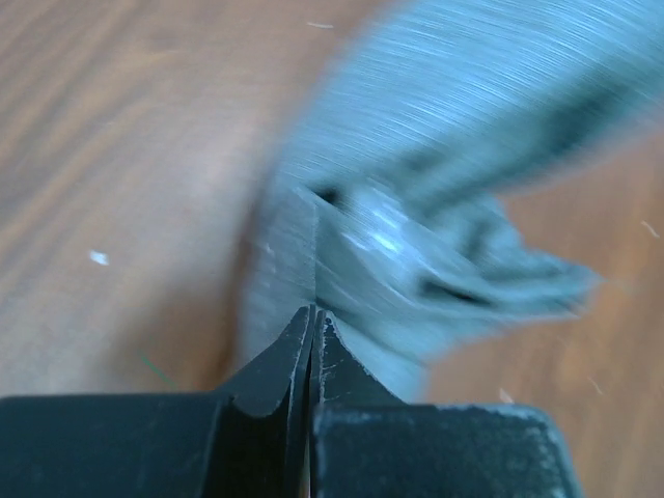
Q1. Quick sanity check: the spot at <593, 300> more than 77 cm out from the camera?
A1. no

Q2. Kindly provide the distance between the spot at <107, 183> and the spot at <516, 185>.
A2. 27.0 cm

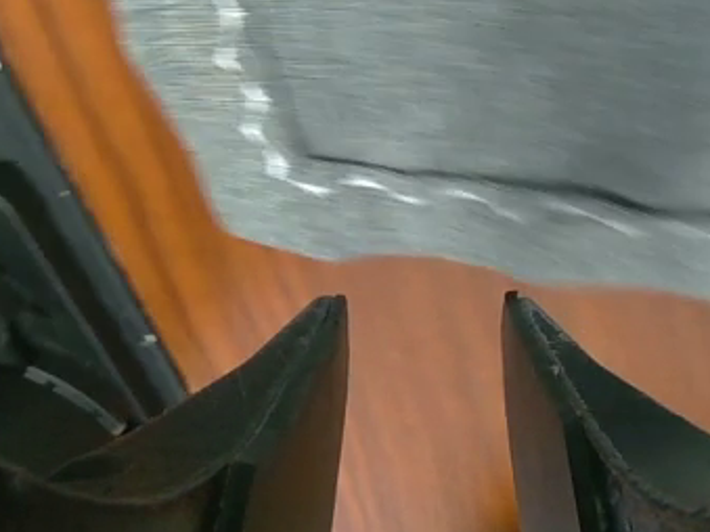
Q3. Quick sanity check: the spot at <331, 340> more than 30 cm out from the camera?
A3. no

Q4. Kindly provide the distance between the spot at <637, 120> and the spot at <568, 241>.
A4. 3.5 cm

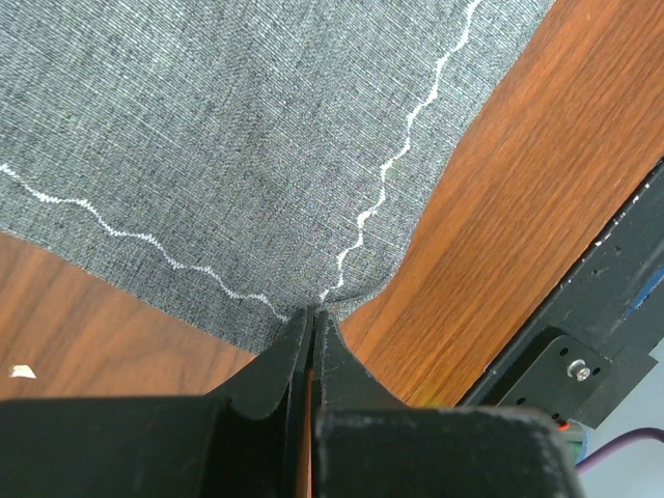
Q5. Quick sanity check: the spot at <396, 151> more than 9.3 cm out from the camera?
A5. yes

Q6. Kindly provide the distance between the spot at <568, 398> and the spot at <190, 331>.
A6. 24.9 cm

